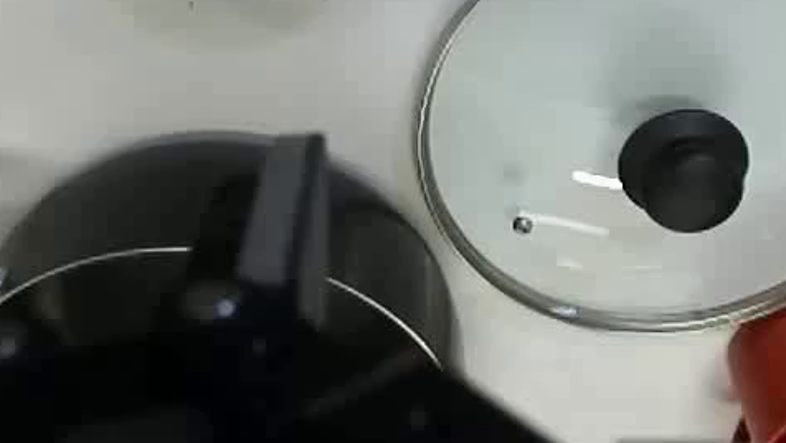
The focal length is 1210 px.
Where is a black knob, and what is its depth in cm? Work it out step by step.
Location: (684, 151)
Edges: (618, 171), (747, 171)
Apparent span = 747 - 618 = 129 px
Physical span ≈ 6.3 cm
Depth = focal length × physical span / apparent span = 1210 × 6.3 / 129 = 59.1 cm
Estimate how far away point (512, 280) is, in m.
0.647
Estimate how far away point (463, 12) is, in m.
0.569
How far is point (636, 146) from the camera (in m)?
0.585
